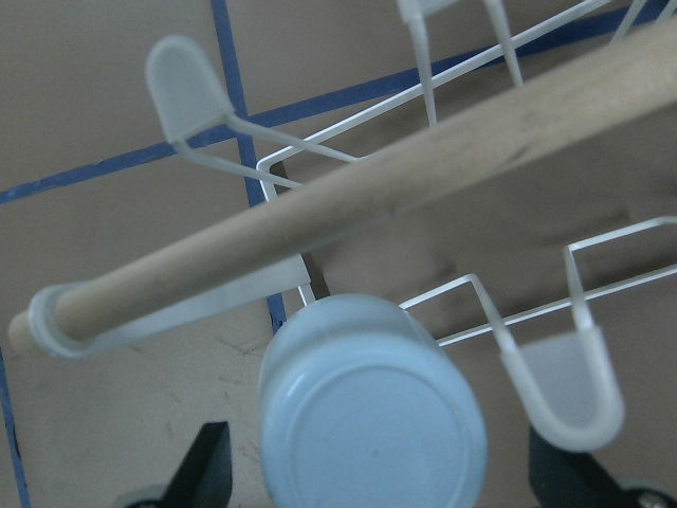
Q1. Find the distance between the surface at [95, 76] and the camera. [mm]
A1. 331 millimetres

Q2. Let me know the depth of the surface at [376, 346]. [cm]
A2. 12.3 centimetres

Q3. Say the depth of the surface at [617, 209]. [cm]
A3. 23.8 centimetres

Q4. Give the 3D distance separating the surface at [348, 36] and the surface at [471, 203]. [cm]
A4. 11.6 centimetres

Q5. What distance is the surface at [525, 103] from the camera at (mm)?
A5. 89 millimetres

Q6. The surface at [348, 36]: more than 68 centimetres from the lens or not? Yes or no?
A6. no

